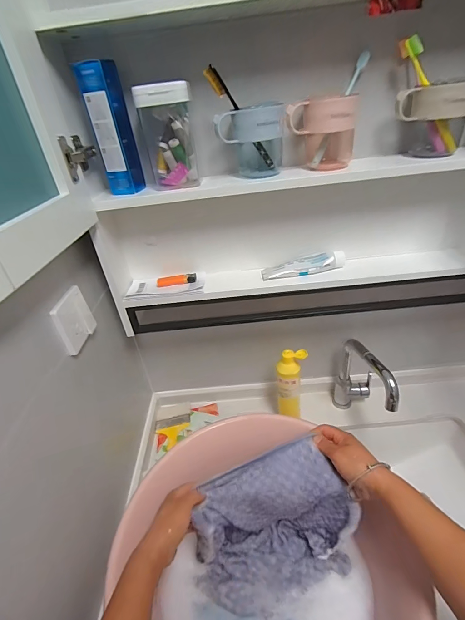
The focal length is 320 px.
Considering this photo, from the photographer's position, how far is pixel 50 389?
473 millimetres

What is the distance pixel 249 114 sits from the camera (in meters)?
0.506

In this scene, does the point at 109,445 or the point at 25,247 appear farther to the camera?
the point at 109,445

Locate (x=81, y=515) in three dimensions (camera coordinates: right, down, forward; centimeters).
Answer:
(-24.9, 34.0, 53.4)

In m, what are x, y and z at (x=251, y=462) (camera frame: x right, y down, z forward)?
(0.031, 0.242, 0.513)

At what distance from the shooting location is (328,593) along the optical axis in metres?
0.504

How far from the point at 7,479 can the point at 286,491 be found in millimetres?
368

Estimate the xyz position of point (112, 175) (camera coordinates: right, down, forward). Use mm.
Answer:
(-204, -228, 548)

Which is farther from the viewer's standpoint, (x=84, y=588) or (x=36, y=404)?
(x=84, y=588)

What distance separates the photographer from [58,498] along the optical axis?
475 millimetres

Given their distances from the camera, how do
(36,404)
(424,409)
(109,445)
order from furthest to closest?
(424,409) → (109,445) → (36,404)

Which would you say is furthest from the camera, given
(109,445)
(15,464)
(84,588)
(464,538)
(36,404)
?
(109,445)

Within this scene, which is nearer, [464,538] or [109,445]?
[464,538]

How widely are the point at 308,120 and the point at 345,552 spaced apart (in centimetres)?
71.6

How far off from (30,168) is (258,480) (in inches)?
21.77

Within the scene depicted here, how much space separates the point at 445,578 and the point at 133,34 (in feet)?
2.685

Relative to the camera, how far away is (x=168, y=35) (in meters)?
0.515

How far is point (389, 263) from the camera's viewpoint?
665 millimetres

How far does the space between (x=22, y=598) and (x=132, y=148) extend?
0.639 m

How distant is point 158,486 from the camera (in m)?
0.556

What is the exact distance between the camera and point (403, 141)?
56.5 cm

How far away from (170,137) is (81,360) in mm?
400

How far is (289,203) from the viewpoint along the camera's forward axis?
2.481ft
